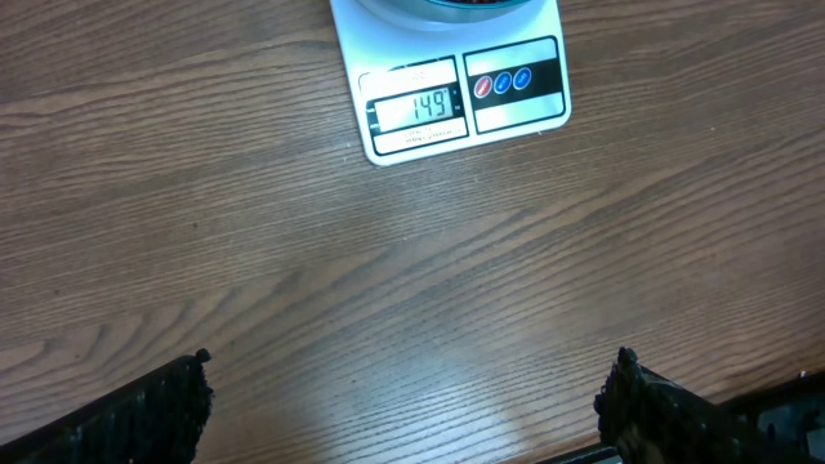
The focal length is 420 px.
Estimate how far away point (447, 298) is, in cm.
32.3
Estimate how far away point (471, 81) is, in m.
0.291
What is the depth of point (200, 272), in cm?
30.4
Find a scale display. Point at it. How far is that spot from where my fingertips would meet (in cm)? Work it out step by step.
Where the fingertips would meet: pixel (409, 381), depth: about 9.5 cm
Scale display: pixel (426, 107), depth: about 29.3 cm
Forward = object depth - fingertip depth = 29.3 - 9.5 = 19.8 cm
Right of the fingertips: about 1.0 cm
Down from the fingertips: about -12.1 cm
Distance = sqrt(forward^2 + right^2 + down^2) = sqrt(19.8^2 + 1.0^2 + (-12.1)^2) = 23.2 cm
